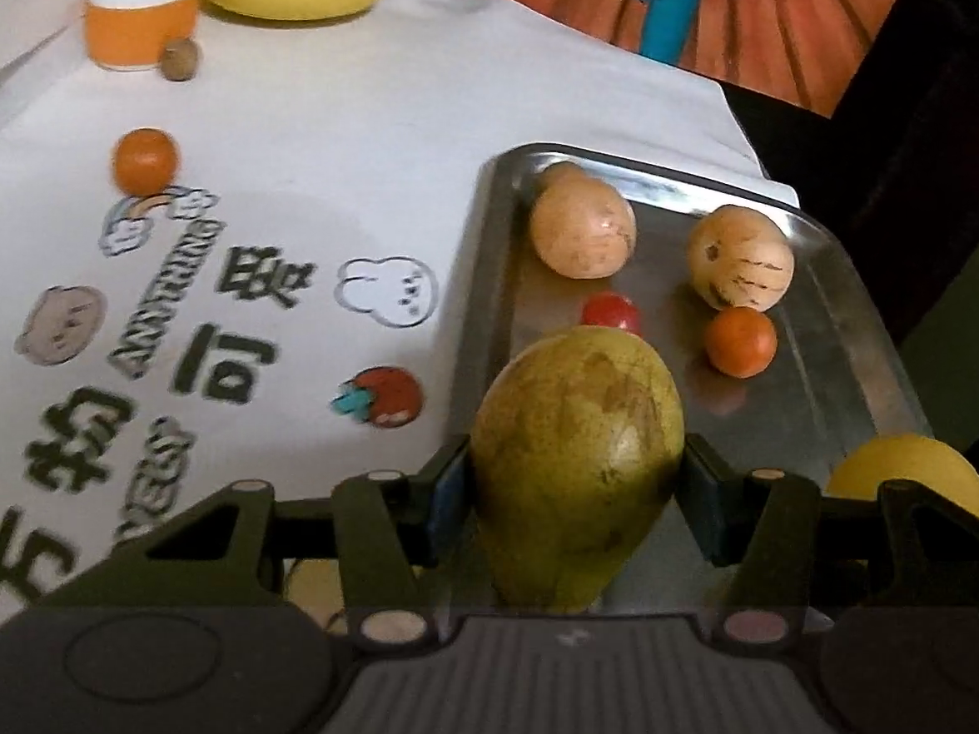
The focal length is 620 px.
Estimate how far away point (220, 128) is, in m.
0.277
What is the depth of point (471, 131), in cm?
34.9
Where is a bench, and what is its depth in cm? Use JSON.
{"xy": [337, 155], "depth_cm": 29.2}
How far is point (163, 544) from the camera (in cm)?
7.0
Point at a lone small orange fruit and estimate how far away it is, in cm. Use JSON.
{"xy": [146, 159], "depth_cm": 21.3}
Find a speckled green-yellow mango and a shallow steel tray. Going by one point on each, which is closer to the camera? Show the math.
Speckled green-yellow mango: at (580, 463), depth ~ 11.8 cm
Shallow steel tray: at (845, 296), depth ~ 31.5 cm
Comparison: 11.8 < 31.5
Closer: speckled green-yellow mango
